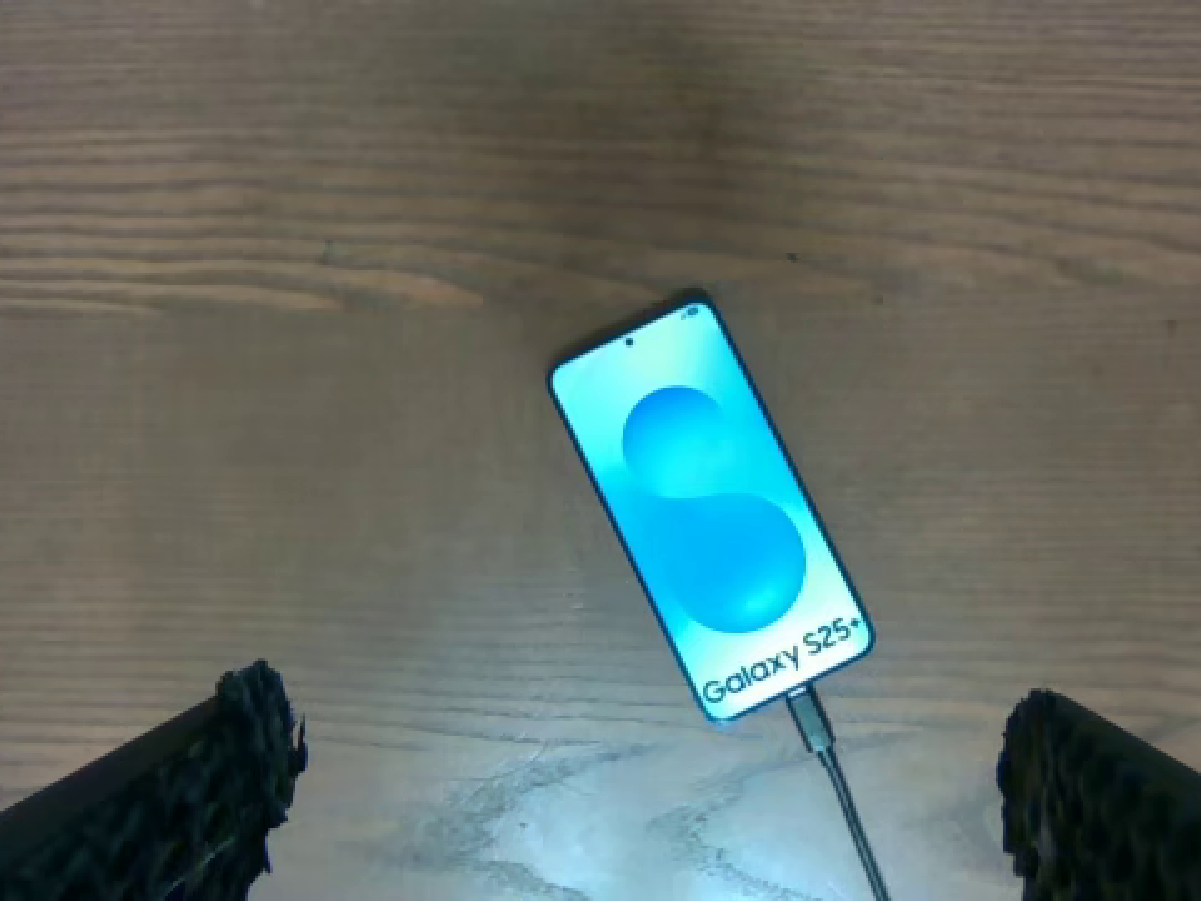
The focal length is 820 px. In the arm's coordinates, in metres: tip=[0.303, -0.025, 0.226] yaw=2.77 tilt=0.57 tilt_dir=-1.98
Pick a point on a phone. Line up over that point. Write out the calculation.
Phone: pixel (656, 399)
Where the gripper would land: (633, 599)
Offset right in the image ≈ 0.008 m
Offset up in the image ≈ 0.081 m
Image right, in the arm's axes = (cos(yaw), sin(yaw)) = (cos(2.77), sin(2.77)) = (-0.932, 0.363)
Image up, in the arm's axes = (-sin(yaw), cos(yaw)) = (-0.363, -0.932)
Move = offset right * image right + offset up * image up = 0.008 * (-0.932, 0.363) + 0.081 * (-0.363, -0.932) = (-0.037, -0.073) m
Target = tip + move = (0.303, -0.025) + (-0.037, -0.073) = (0.266, -0.098) m
Length of the move = sqrt((-0.037)^2 + (-0.073)^2) = 0.082 m
Lined up before moving (within 0.02 m)? 0.082 >= 0.02, so no
